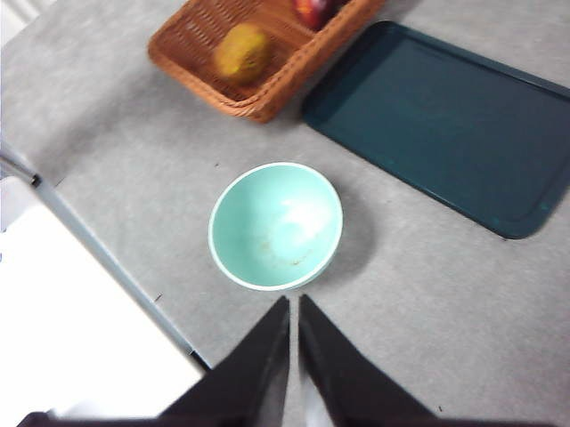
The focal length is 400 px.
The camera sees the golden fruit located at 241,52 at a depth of 17.3 inches.
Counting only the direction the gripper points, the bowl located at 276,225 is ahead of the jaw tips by 10.5 inches.
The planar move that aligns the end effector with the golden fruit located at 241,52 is 2.2 inches left and 3.0 inches up.
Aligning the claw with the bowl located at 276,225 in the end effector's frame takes 0.6 inches left and 3.4 inches down.
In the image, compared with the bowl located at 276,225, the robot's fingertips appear lower.
